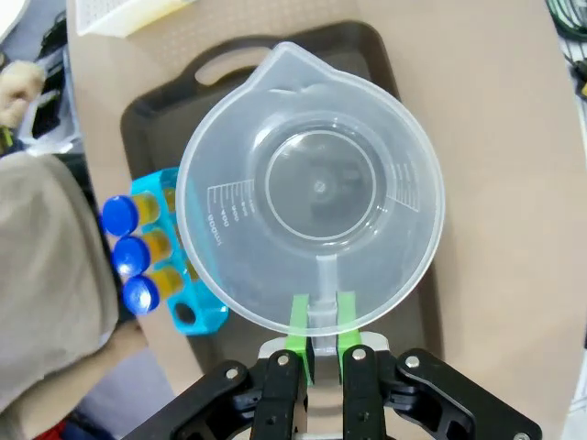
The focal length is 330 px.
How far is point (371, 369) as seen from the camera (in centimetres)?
9.6

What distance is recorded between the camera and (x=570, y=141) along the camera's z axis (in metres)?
0.27

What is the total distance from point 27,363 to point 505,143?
62.0 centimetres

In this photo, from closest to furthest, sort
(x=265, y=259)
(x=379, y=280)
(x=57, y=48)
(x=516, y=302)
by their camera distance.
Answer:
(x=379, y=280) → (x=265, y=259) → (x=516, y=302) → (x=57, y=48)

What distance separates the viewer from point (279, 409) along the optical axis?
3.36 inches

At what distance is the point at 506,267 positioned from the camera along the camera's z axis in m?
0.31

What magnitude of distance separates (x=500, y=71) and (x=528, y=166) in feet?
0.34

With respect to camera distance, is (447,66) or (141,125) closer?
(447,66)

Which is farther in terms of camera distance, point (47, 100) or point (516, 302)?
point (47, 100)

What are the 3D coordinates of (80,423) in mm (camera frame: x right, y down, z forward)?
(-1725, 1587, 1911)

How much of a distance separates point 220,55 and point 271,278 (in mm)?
262

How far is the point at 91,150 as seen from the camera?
37.2 centimetres

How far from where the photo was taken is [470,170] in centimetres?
29.7

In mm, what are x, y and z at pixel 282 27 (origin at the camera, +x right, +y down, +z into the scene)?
(-14, -201, 298)

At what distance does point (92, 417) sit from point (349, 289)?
115.18 inches

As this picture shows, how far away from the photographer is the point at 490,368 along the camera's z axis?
340 mm

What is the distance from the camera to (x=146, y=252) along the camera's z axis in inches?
10.17
